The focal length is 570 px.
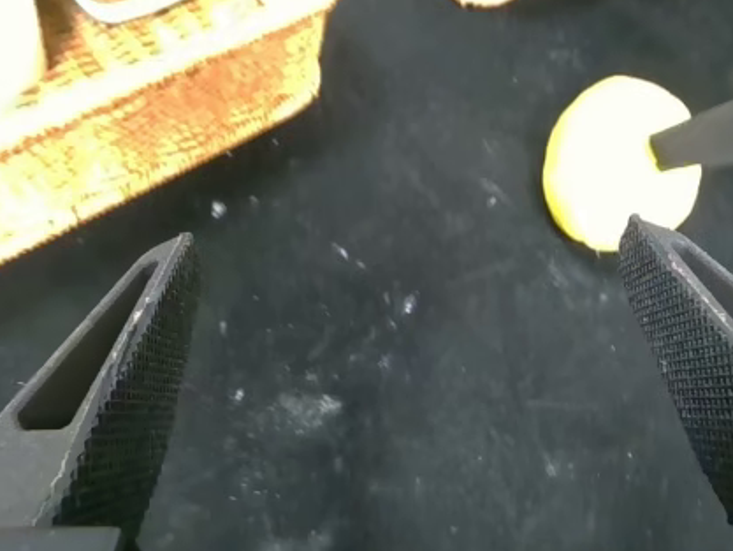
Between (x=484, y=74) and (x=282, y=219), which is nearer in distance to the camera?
(x=282, y=219)

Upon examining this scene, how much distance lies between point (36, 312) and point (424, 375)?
15.0 cm

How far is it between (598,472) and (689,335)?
0.514 feet

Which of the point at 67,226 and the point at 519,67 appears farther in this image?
the point at 519,67

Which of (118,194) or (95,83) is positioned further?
(118,194)

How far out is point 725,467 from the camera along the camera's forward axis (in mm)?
87

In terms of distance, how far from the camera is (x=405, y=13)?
0.303m

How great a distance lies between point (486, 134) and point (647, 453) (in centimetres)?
16.2

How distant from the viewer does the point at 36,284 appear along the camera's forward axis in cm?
21.3

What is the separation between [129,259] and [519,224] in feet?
0.564

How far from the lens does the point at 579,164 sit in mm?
237

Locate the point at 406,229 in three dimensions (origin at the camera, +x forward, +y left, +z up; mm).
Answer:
(253, -18, 20)

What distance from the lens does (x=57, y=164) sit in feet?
0.621

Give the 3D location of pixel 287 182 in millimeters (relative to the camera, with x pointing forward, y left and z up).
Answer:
(250, 35, 41)

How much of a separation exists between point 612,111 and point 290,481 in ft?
0.638

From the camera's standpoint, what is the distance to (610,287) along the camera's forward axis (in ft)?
0.866

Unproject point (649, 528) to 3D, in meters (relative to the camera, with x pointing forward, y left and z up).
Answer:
(0.225, -0.112, -0.100)

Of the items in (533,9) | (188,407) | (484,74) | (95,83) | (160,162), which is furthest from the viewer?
(533,9)

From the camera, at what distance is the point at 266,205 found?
0.244 meters

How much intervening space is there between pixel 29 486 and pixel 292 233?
17.9 cm

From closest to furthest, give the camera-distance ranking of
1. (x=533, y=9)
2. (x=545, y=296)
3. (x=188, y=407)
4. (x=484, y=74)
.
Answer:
(x=188, y=407)
(x=545, y=296)
(x=484, y=74)
(x=533, y=9)

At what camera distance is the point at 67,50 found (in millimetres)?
243

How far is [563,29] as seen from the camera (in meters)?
0.324
